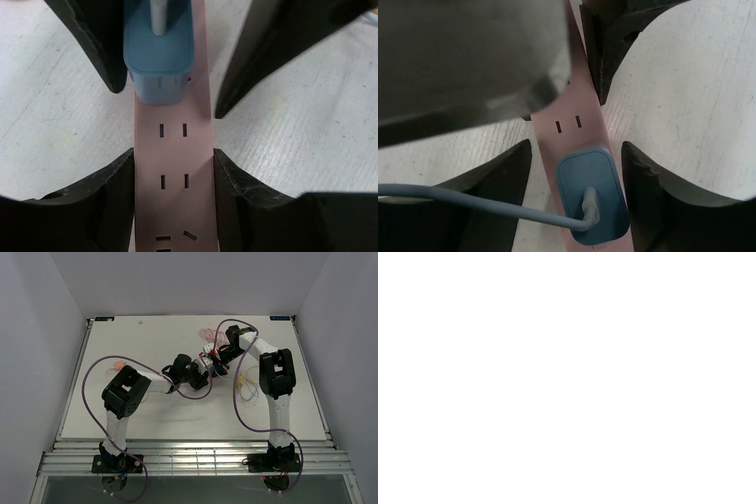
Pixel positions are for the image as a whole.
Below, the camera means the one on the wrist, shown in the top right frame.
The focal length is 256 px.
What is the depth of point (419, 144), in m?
0.185
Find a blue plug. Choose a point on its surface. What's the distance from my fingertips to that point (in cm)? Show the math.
Where the fingertips would meet: at (575, 147), depth ≈ 14.9 cm
Blue plug: at (589, 180), depth ≈ 11.6 cm
Ahead = object depth - fingertip depth = 11.6 - 14.9 = -3.3 cm
Right of the fingertips ≈ 0.8 cm
Down from the fingertips ≈ 1.1 cm
Distance = sqrt(ahead^2 + right^2 + down^2) = sqrt((-3.3)^2 + 0.8^2 + 1.1^2) = 3.6 cm
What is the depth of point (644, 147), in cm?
18.6
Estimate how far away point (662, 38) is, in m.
0.190
